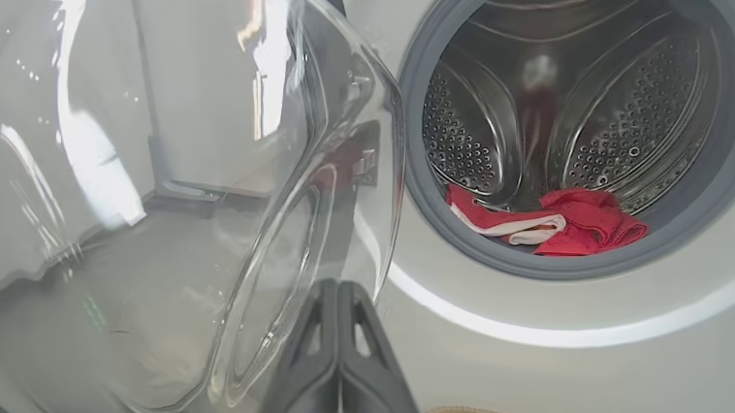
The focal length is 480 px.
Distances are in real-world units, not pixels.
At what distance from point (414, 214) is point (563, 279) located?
173mm

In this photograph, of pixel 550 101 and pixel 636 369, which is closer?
pixel 636 369

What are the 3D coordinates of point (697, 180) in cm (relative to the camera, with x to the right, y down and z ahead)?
(31.0, -2.3, 46.3)

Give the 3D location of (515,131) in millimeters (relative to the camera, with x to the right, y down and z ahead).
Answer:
(231, -115, 770)

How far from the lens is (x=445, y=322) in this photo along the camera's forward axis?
553mm

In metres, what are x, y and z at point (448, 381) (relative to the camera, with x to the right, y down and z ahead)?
(0.102, 0.220, 0.583)

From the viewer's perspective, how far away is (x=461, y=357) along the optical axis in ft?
1.854

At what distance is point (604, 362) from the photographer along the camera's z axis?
0.524 meters

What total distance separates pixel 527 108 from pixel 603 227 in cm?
28.4

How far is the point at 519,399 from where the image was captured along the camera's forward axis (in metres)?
0.570

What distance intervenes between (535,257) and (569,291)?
54mm

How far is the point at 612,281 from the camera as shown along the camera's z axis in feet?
1.668

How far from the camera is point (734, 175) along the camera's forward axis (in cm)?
44.3

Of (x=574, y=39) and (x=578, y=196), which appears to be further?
(x=574, y=39)

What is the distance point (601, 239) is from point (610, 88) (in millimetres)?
309

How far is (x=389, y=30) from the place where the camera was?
47.4 cm

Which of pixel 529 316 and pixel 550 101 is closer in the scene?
pixel 529 316

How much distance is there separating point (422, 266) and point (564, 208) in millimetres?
175

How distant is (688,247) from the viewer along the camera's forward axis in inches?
18.85

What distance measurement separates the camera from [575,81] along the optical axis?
733 millimetres

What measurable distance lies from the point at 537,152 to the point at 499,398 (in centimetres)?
38.1
